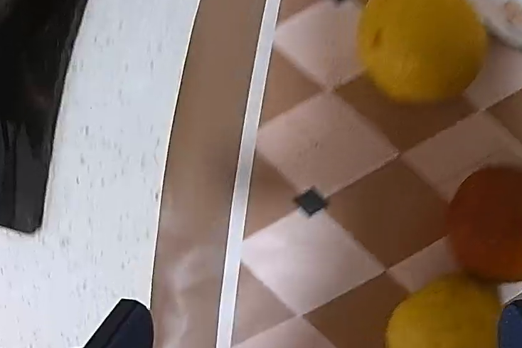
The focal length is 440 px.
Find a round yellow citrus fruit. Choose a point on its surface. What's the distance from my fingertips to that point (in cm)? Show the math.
Where the fingertips would meet: at (322, 290), depth ≈ 13.1 cm
Round yellow citrus fruit: at (420, 38), depth ≈ 17.2 cm
Forward = object depth - fingertip depth = 17.2 - 13.1 = 4.1 cm
Right of the fingertips ≈ 4.1 cm
Down from the fingertips ≈ -9.2 cm
Total distance = √(forward² + right² + down²) = √(4.1² + 4.1² + (-9.2)²) = 10.9 cm
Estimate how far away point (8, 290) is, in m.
0.237
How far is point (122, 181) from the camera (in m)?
0.236
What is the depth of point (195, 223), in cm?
22.9
